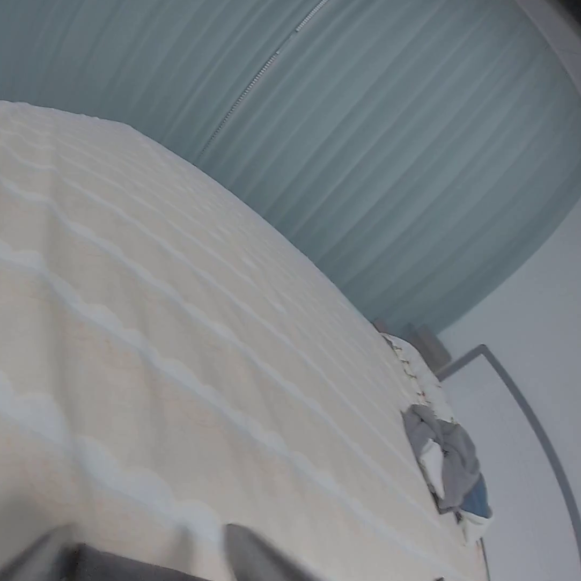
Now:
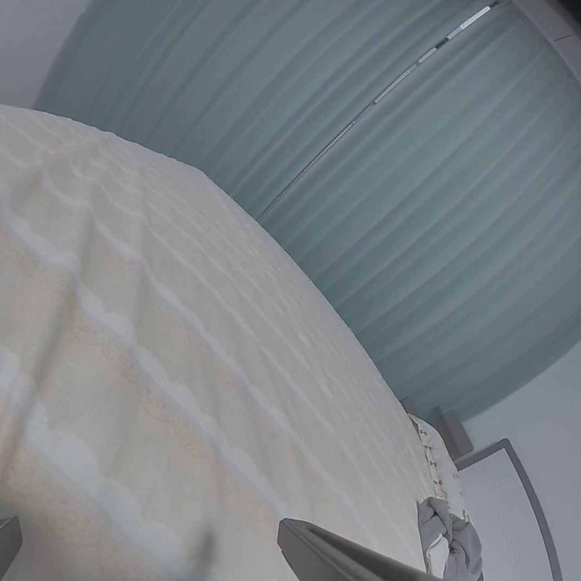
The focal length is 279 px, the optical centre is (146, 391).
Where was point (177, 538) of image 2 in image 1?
[106, 448]
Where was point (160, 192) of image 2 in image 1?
[77, 146]
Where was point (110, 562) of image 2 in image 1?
[28, 476]
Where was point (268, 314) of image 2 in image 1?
[204, 240]
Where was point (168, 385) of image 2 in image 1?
[85, 307]
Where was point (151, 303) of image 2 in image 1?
[63, 238]
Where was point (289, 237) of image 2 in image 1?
[231, 176]
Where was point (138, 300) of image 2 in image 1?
[48, 237]
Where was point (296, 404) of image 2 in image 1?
[243, 318]
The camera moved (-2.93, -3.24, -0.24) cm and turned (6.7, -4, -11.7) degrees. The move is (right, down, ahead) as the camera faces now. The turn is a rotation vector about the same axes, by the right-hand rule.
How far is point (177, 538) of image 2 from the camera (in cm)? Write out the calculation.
Same point in image 1: (106, 448)
Lens distortion: too large to triangulate
Depth ≈ 11.9 cm
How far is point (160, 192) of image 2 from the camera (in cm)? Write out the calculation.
Same point in image 1: (77, 146)
Lens distortion: too large to triangulate
Depth ≈ 38.7 cm
